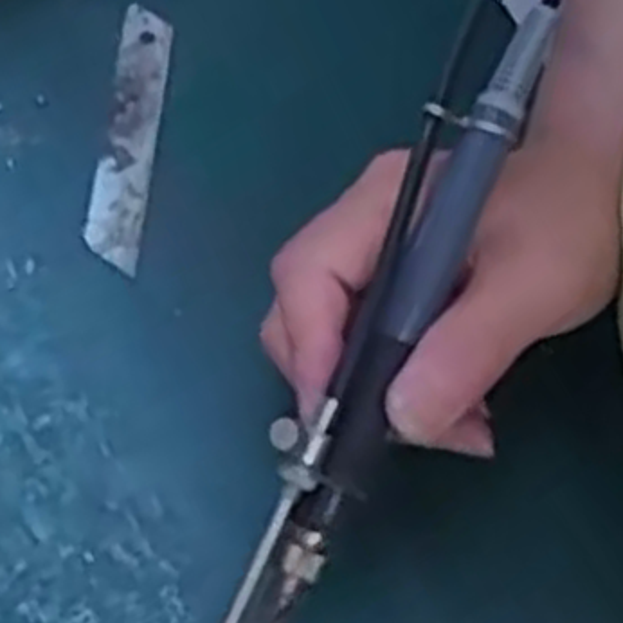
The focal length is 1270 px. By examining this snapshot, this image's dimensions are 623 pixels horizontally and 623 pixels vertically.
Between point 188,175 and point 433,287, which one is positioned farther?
point 188,175

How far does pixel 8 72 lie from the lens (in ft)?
1.393

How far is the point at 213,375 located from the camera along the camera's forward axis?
1.259 ft

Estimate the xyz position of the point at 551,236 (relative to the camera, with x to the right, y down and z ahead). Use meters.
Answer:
(0.063, -0.020, 0.343)

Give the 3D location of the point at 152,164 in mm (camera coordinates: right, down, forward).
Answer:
(-53, -49, 416)

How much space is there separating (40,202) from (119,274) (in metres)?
0.037

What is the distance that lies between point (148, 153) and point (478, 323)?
0.143 m

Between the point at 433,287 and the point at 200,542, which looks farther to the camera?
the point at 200,542

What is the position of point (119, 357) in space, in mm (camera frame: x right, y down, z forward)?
(-59, 14, 386)

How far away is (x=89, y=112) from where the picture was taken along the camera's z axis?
424mm

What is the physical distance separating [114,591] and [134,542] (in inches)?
0.58

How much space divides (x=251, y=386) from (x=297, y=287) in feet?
0.207

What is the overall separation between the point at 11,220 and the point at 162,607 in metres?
0.133

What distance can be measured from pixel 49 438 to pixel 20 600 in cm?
4.7

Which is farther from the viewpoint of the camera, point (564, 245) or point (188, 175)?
point (188, 175)

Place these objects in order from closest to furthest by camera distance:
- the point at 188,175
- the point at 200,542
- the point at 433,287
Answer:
1. the point at 433,287
2. the point at 200,542
3. the point at 188,175

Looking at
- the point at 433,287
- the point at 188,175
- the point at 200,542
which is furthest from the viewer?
the point at 188,175

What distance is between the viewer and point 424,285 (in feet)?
1.075

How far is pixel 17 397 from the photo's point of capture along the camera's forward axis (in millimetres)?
379

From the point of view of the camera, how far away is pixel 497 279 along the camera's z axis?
1.097 feet

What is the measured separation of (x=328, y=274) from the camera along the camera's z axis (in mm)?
325

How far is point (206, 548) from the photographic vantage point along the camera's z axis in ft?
1.193

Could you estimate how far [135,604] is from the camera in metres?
0.358
